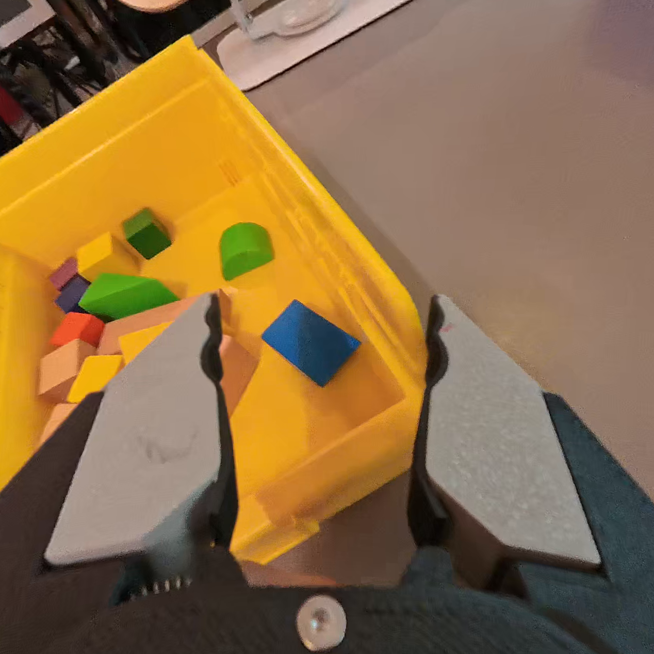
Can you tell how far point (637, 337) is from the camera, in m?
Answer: 0.182
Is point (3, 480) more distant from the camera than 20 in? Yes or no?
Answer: No.
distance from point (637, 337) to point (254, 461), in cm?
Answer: 18.7
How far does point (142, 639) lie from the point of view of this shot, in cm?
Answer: 4.8
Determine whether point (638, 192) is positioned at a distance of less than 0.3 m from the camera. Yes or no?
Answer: Yes.
